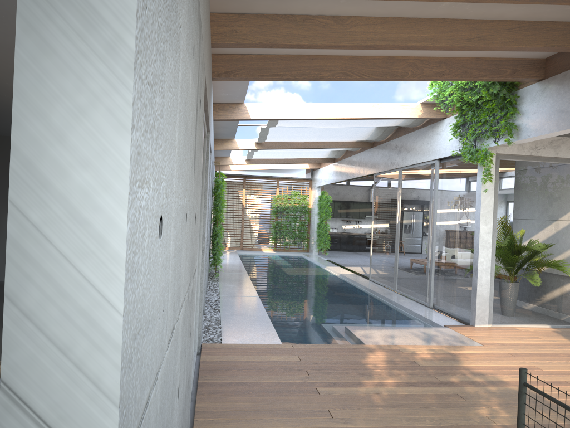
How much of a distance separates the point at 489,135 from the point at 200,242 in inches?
183

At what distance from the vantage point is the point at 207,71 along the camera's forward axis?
372 cm

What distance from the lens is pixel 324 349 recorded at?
5879mm

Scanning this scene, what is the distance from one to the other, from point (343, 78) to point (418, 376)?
3422 millimetres

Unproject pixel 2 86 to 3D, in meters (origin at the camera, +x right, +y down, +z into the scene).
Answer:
(-3.24, -1.46, 5.67)

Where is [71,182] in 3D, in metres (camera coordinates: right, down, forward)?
(-0.26, -0.04, 0.59)

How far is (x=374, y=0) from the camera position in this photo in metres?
4.29

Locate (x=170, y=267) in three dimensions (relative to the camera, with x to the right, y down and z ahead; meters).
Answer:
(-0.29, 0.13, 1.23)

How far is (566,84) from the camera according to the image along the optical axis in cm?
575

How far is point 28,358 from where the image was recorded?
0.59 m

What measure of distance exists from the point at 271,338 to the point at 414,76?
3.70 meters

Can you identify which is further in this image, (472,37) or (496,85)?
(496,85)

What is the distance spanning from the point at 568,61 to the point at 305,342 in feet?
15.3

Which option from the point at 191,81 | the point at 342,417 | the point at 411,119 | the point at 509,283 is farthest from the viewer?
the point at 411,119

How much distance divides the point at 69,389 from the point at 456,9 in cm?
483

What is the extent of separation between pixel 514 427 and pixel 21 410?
164 inches

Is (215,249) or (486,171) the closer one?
(486,171)

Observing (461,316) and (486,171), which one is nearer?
(486,171)

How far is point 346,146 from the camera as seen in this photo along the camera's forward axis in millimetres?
12853

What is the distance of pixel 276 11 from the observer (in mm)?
4459

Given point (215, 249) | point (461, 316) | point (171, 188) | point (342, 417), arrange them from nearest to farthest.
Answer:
point (171, 188)
point (342, 417)
point (461, 316)
point (215, 249)

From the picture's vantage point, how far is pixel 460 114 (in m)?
7.82

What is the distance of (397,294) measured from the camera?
10519mm
